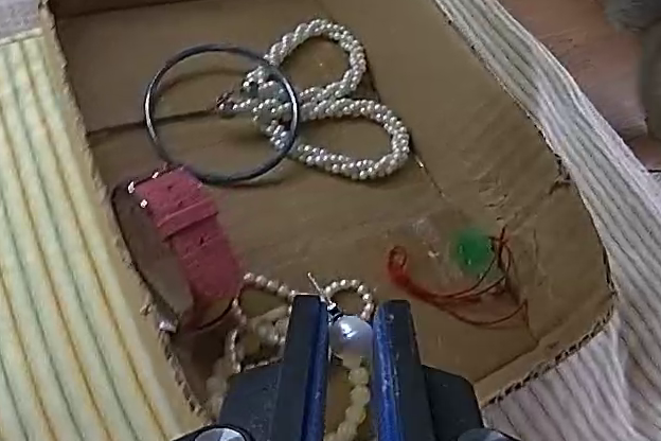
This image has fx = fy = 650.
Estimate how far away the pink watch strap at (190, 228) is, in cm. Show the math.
True span ≈ 4.7 cm
Opposite edges: (161, 170), (226, 300)
Span in the image = √((226 - 161)² + (300 - 170)²) = 145 px
Distance = focal length · true span / span in the image = 650 · 4.7 / 145 = 21.1 cm
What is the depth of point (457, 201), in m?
0.31
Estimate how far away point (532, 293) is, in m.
0.28
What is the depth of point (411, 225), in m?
0.29
